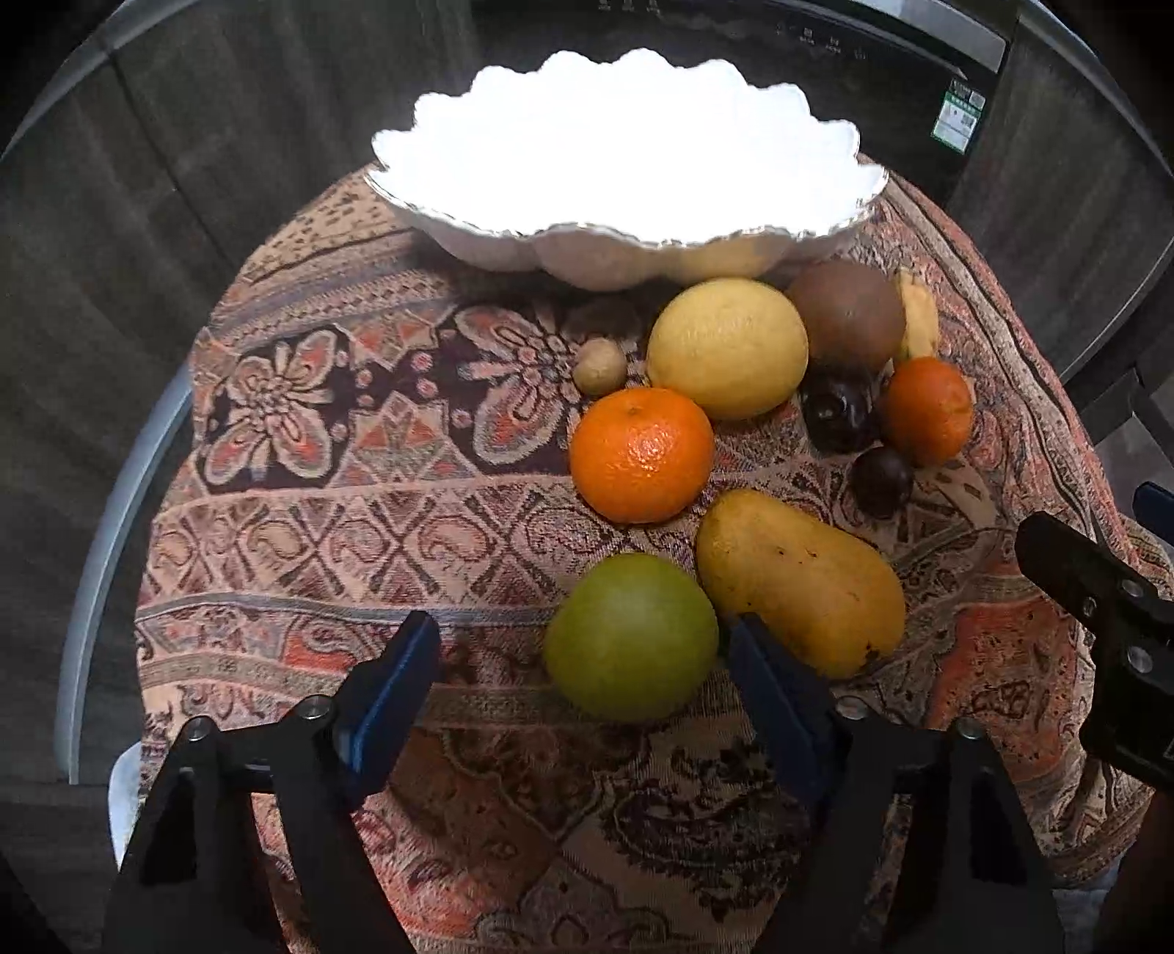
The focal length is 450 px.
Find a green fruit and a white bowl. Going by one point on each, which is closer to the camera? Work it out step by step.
Green fruit: at (629, 647), depth ≈ 9.7 cm
White bowl: at (609, 177), depth ≈ 23.7 cm
Depths: 9.7 < 23.7
Answer: green fruit
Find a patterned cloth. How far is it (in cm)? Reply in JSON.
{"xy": [389, 405], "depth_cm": 18.2}
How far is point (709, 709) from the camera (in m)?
0.129
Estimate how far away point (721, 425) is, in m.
0.174
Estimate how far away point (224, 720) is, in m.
0.130
